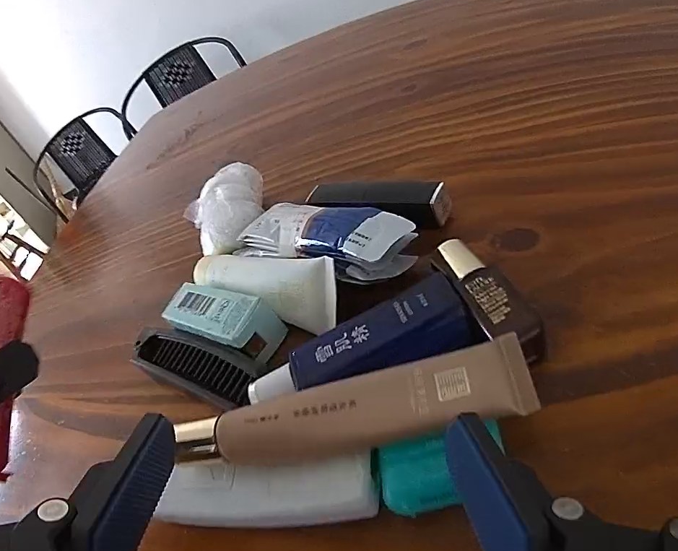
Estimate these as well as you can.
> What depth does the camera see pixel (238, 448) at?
Approximately 138 millimeters.
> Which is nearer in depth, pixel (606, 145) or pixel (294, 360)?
Pixel (294, 360).
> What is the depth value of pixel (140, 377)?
Approximately 231 millimeters.
